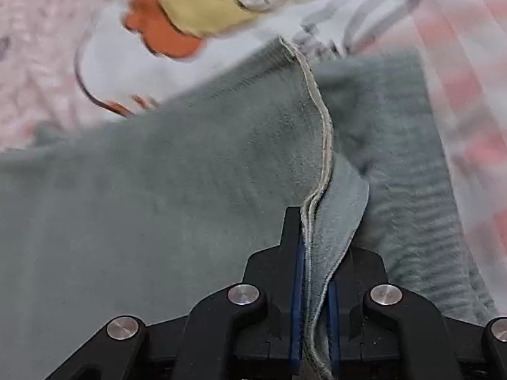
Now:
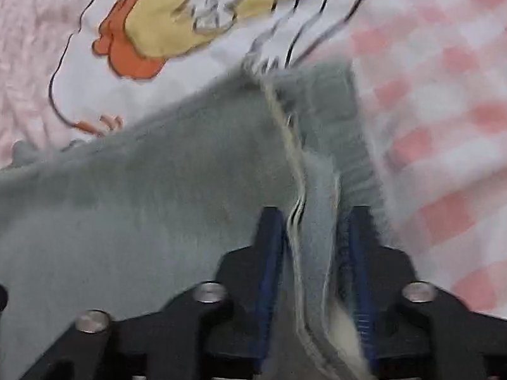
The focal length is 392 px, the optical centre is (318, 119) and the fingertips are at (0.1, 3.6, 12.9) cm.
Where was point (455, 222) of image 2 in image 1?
out of view
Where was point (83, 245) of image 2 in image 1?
[100, 232]
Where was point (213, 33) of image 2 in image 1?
[259, 10]
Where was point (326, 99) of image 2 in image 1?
[400, 91]
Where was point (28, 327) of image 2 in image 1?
[44, 322]
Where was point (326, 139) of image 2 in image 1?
[397, 133]
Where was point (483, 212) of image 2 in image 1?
out of view
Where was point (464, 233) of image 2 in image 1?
out of view
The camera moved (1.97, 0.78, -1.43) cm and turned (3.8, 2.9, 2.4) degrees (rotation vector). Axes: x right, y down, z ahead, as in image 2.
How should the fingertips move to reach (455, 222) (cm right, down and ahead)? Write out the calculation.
In image 1: out of view, so can't triangulate
Depth ≈ 13.4 cm
Right of the camera ≈ 5.0 cm
Down from the camera ≈ 3.8 cm
Offset = (right, down, depth) - fingertips = (5.0, 3.8, 13.4) - (0.1, 3.6, 12.9) = (4.9, 0.2, 0.5) cm
Between the fingers? maybe
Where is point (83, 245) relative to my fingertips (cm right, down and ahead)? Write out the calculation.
In image 1: (100, 232)
Lens distortion: too large to triangulate
Depth ≈ 17.2 cm
Right of the camera ≈ -12.5 cm
Down from the camera ≈ 6.7 cm
Offset = (right, down, depth) - fingertips = (-12.5, 6.7, 17.2) - (0.1, 3.6, 12.9) = (-12.6, 3.1, 4.3) cm
Between the fingers? no
